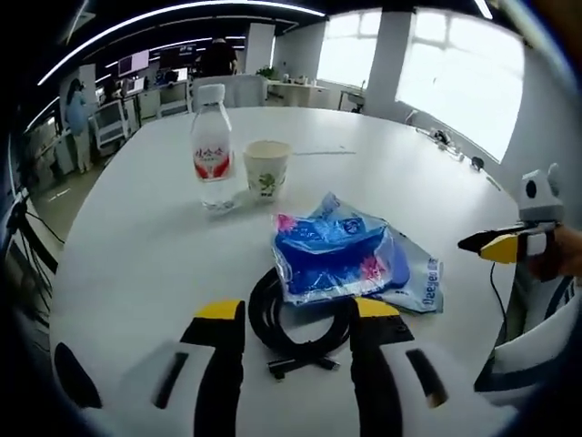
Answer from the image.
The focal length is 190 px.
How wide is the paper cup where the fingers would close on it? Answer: 0.055 m
